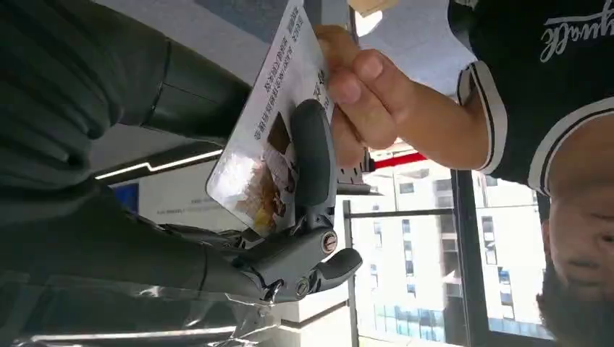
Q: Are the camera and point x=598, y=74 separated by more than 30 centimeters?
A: Yep
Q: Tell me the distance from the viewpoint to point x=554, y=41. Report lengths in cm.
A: Roughly 51.7 centimeters
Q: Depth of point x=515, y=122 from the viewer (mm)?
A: Roughly 527 millimeters
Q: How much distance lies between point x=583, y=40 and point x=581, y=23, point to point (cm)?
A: Roughly 2.7 centimeters
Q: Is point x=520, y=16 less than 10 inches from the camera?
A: Nope
